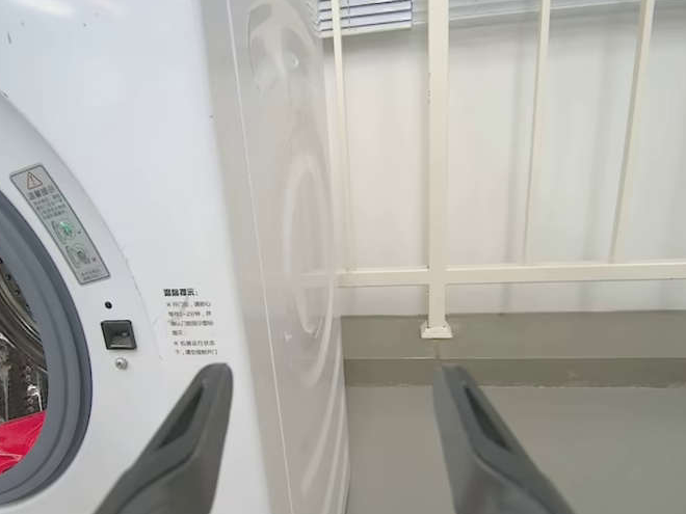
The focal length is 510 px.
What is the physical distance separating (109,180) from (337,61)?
1008 millimetres

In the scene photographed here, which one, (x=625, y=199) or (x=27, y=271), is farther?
(x=625, y=199)

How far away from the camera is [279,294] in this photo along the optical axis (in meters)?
0.397

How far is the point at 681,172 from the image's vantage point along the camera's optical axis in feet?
3.991

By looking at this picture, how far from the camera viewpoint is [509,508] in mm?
70

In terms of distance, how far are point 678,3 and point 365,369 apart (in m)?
1.010

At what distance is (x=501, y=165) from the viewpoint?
1.276 m

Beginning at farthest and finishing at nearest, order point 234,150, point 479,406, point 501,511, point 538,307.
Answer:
point 538,307, point 234,150, point 479,406, point 501,511

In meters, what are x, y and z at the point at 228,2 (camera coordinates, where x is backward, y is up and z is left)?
(-0.309, 0.143, 0.066)

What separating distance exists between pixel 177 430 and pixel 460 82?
1.276 metres

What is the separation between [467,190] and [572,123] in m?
0.267

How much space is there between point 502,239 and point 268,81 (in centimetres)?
102.1

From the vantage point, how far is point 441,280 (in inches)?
50.26

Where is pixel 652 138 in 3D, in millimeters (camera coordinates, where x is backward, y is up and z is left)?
(-1211, 260, -685)

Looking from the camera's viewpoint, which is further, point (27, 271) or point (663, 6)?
point (663, 6)

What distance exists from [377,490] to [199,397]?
83.1 centimetres

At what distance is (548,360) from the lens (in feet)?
3.754

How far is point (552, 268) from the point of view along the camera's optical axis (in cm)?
123.9

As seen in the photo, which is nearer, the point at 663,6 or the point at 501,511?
the point at 501,511

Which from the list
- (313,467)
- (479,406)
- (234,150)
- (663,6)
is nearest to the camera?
(479,406)

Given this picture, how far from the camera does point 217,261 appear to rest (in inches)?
12.05

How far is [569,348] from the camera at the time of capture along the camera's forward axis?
3.871 feet

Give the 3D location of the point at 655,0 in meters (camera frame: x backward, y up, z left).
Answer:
(-1.131, 0.516, -0.630)
